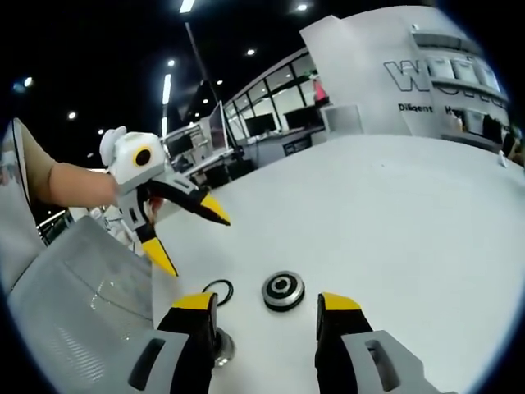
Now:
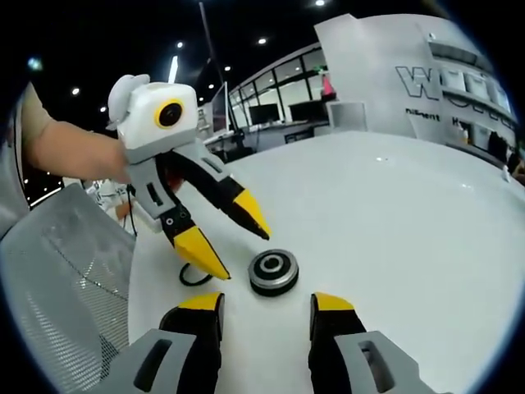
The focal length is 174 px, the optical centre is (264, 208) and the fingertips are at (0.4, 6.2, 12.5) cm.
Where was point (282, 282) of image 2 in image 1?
[291, 300]
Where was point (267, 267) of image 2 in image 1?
[278, 288]
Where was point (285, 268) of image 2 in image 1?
[292, 287]
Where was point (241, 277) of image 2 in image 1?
[255, 296]
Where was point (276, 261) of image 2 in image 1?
[284, 282]
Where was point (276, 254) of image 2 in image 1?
[284, 275]
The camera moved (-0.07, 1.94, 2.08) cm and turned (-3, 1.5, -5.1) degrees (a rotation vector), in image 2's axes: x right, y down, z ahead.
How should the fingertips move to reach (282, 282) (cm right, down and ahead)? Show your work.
In image 1: (291, 300)
Lens distortion: too large to triangulate
Depth ≈ 12.3 cm
Right of the camera ≈ 1.4 cm
Down from the camera ≈ 5.6 cm
Offset = (right, down, depth) − fingertips = (1.4, 5.6, 12.3) − (0.4, 6.2, 12.5) = (1.0, -0.6, -0.2) cm
Would the fingertips close on that exact spot? yes
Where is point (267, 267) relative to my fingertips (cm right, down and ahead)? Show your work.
In image 1: (278, 288)
Lens distortion: too large to triangulate
Depth ≈ 13.6 cm
Right of the camera ≈ 0.3 cm
Down from the camera ≈ 4.8 cm
Offset = (right, down, depth) − fingertips = (0.3, 4.8, 13.6) − (0.4, 6.2, 12.5) = (-0.1, -1.4, 1.1) cm
Would the fingertips close on that exact spot? maybe
